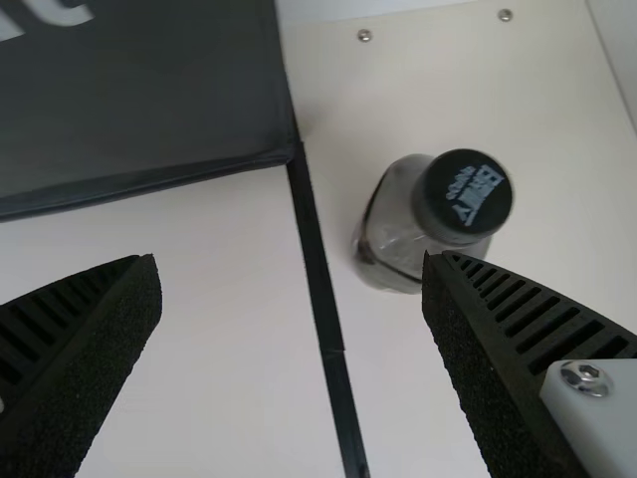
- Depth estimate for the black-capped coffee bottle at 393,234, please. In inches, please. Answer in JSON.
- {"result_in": 7.6}
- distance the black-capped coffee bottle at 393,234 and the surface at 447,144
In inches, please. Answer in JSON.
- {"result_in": 7.5}
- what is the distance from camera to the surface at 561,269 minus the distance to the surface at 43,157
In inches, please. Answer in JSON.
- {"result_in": 3.6}
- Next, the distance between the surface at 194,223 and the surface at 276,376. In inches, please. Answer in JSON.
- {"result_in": 5.5}
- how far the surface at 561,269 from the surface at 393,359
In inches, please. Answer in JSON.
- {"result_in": 6.4}
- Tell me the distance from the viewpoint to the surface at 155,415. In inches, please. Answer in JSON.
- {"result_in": 11.5}
